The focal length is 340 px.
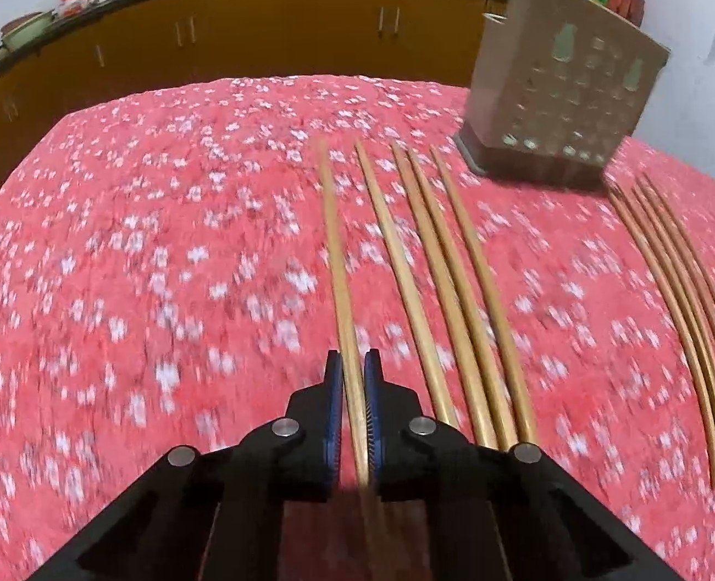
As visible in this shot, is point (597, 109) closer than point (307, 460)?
No

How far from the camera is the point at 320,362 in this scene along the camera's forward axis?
13.2 cm

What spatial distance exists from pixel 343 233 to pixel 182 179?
11.6 centimetres

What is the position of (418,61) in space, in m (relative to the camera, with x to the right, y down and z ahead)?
(0.246, -0.903, 1.107)

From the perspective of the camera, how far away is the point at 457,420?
4.74 inches

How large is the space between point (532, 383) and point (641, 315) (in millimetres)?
106

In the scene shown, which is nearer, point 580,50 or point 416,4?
point 580,50

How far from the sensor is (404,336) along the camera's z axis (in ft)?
0.467

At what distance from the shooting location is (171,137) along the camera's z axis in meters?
0.221

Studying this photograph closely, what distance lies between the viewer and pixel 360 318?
0.477 ft

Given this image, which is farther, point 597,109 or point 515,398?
point 597,109

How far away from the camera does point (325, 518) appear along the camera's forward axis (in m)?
0.098

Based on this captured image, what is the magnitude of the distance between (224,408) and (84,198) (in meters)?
0.191

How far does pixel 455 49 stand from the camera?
41.86 inches

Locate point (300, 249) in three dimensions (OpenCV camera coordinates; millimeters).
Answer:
(-28, -20, 164)

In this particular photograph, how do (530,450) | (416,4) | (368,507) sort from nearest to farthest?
(530,450), (368,507), (416,4)

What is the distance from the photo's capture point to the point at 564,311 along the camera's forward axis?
155 millimetres

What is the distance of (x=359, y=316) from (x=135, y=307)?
0.107 metres

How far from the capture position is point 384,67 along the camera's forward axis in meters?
1.124

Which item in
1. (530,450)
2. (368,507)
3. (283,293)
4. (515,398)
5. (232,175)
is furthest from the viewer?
(232,175)

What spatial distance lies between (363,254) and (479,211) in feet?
0.267

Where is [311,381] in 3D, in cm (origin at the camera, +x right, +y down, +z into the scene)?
(-1.8, 3.5, 12.8)
